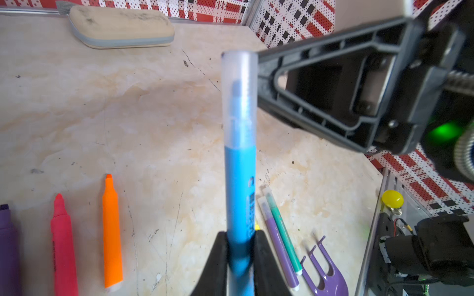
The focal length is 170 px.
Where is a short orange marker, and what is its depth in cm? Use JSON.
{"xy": [112, 247], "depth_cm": 18.4}
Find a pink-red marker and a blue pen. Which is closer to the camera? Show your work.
Pink-red marker: pixel (61, 228), depth ≈ 17.4 cm
Blue pen: pixel (239, 62), depth ≈ 6.0 cm
Compare the depths: 6.0 < 17.4
Answer: blue pen
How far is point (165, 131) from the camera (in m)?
0.290
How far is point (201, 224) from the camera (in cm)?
24.1
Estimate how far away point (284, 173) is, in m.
0.361
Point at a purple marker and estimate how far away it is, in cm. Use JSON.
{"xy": [292, 280], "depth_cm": 24.8}
